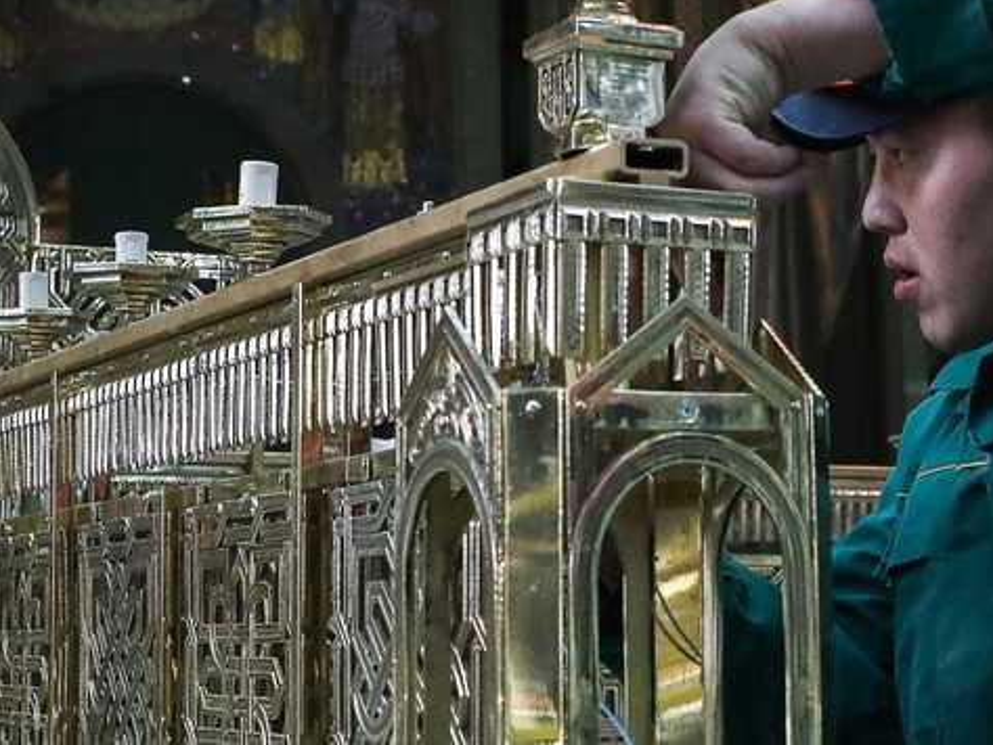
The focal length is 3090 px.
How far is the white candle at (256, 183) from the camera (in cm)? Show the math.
Edge pixels: (258, 159), (258, 207)
Actual size ≈ 7.2 cm
Size in pixels = 207 - 159 = 48 px
Distance = focal length * actual size / size in pixels = 3090 * 7.2 / 48 = 463.5 cm
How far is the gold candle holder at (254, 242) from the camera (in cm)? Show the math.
Edge pixels: (177, 227), (329, 227)
Actual size ≈ 22.9 cm
Size in pixels = 329 - 177 = 152 px
Distance = focal length * actual size / size in pixels = 3090 * 22.9 / 152 = 465.5 cm
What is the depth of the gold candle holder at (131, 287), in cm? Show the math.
Edge pixels: (70, 280), (192, 279)
Actual size ≈ 20.5 cm
Size in pixels = sqrt((192 - 70)^2 + (280 - 279)^2) = 122 px
Distance = focal length * actual size / size in pixels = 3090 * 20.5 / 122 = 519.2 cm
